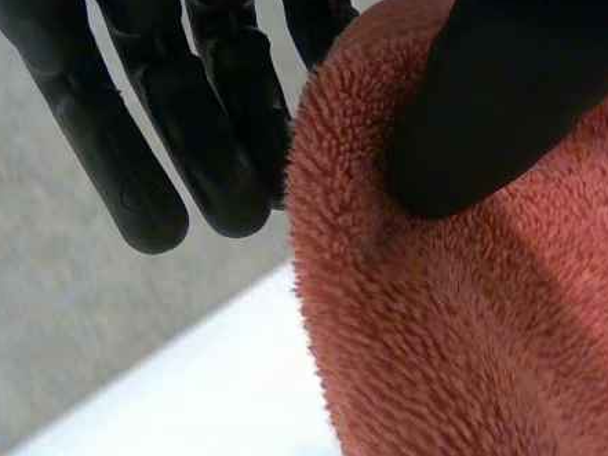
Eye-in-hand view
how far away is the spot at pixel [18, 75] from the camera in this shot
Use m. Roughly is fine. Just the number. 0.57
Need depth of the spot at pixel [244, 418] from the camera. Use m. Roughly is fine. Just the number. 0.41
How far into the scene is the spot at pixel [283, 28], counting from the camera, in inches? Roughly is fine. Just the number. 26
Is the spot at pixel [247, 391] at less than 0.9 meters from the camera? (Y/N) Y
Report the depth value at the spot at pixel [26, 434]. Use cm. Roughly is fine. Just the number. 61
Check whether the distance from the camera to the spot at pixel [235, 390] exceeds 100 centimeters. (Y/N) N
